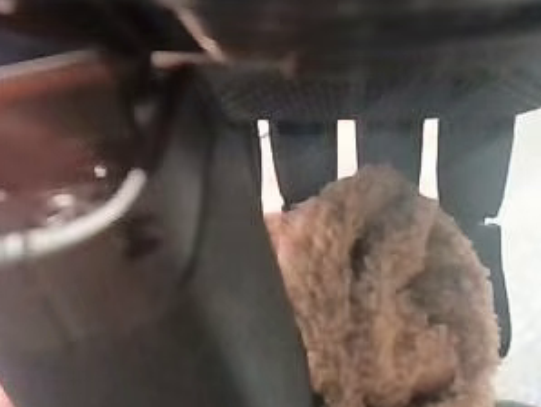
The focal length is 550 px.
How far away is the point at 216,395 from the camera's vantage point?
65 mm

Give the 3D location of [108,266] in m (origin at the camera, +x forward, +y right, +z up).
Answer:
(0.054, -0.015, -0.006)

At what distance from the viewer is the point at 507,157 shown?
0.105 metres

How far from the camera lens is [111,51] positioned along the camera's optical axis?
55mm

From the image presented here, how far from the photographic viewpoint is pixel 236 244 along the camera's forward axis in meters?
0.064

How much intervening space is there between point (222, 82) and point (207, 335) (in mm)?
29

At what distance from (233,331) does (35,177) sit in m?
0.026

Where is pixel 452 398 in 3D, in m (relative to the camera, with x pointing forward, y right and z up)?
(0.083, 0.029, -0.032)

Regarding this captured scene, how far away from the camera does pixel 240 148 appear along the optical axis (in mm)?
68

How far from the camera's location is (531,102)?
0.247ft

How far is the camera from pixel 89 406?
0.202 ft

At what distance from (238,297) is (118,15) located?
3.1 centimetres

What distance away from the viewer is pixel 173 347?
0.197 feet

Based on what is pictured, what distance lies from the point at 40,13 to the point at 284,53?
0.022m
